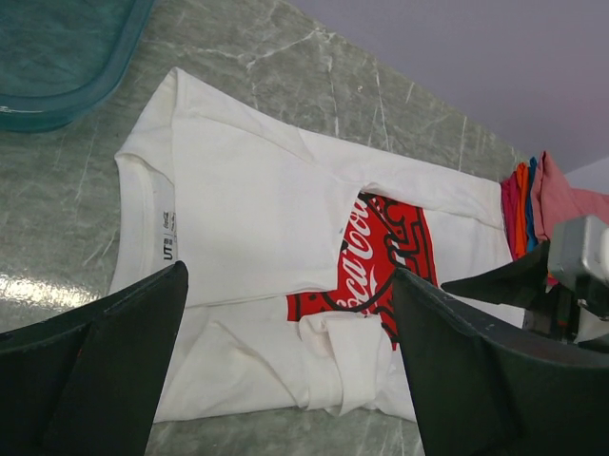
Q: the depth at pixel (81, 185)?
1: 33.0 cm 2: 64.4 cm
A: 1: 33.0 cm
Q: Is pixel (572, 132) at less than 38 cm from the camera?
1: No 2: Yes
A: 1: No
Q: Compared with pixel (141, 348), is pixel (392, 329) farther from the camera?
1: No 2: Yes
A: 2: Yes
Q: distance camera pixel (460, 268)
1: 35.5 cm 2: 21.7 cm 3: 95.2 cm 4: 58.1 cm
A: 4: 58.1 cm
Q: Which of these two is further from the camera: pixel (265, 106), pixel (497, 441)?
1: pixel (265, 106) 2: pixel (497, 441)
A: 1: pixel (265, 106)
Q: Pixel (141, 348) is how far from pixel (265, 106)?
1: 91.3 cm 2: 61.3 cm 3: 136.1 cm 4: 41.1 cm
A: 4: 41.1 cm
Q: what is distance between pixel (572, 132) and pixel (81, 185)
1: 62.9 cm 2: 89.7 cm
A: 2: 89.7 cm
